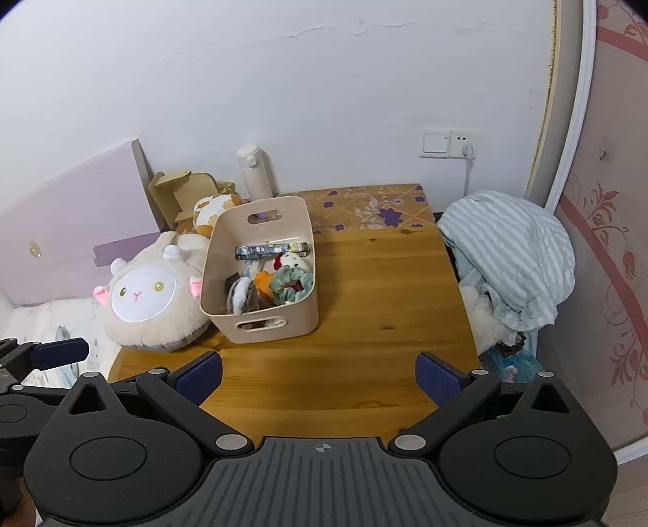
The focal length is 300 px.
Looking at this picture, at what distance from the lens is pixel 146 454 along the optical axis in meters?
0.047

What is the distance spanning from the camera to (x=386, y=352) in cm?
50.3

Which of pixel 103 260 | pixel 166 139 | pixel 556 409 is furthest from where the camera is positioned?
pixel 103 260

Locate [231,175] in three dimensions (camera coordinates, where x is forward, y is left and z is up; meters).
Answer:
(0.772, 0.278, 0.318)

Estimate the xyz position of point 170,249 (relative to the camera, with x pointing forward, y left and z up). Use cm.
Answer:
(51.8, 30.8, 7.6)

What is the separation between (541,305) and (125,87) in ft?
3.672

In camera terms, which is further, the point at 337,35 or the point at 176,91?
the point at 176,91

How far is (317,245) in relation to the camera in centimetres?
66.6

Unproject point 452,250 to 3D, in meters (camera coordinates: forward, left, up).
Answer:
(0.646, -0.280, 0.088)

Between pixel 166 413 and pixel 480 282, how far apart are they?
0.635m

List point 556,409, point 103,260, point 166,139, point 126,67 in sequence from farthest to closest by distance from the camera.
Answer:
1. point 103,260
2. point 166,139
3. point 126,67
4. point 556,409

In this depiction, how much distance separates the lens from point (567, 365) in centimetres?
62.6

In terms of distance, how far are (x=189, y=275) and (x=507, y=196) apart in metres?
0.762

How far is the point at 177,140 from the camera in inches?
26.28

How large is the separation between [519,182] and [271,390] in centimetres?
84.5

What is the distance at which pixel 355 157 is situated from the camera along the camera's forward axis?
0.723 meters

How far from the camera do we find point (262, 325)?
0.508 meters

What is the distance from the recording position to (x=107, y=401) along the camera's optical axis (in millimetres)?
61

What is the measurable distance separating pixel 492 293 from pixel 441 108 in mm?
445

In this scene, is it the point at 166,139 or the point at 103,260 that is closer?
the point at 166,139

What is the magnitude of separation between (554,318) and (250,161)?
2.575ft

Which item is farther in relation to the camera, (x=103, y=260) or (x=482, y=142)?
(x=103, y=260)

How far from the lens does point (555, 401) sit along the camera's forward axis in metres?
0.066
